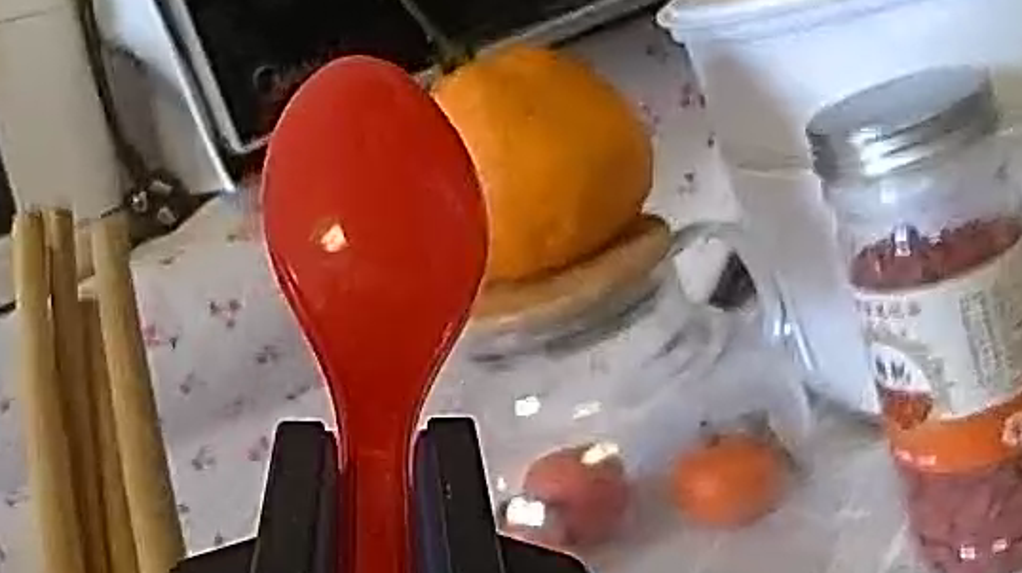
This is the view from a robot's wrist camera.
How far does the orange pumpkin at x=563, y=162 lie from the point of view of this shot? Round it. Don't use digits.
Thirty-four centimetres
